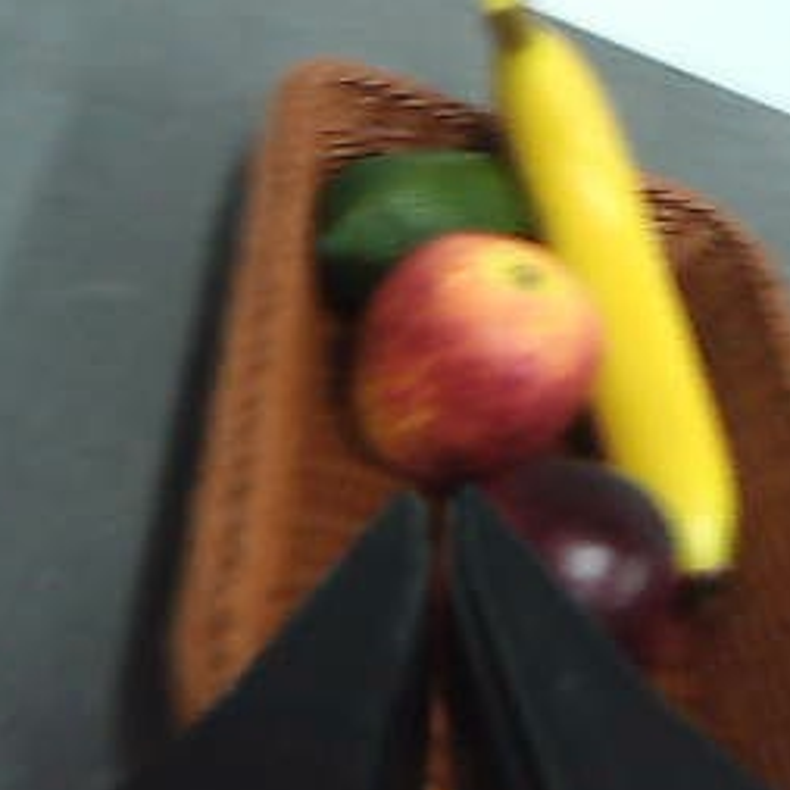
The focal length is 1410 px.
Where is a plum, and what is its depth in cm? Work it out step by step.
Position in the image: (601, 541)
Opposite edges: (527, 463), (672, 608)
Apparent size = √((672 - 527)² + (608 - 463)²) = 205 px
Actual size ≈ 5.0 cm
Distance from the camera = focal length × actual size / apparent size = 1410 × 5.0 / 205 = 34.4 cm
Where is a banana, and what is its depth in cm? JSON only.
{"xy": [610, 279], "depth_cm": 45.5}
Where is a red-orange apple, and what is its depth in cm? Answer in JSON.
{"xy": [476, 348], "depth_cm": 38.5}
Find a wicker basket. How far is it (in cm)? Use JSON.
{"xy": [235, 476], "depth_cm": 31.3}
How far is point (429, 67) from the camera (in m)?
0.67
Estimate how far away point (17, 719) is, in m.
0.32
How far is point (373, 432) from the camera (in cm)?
40.7
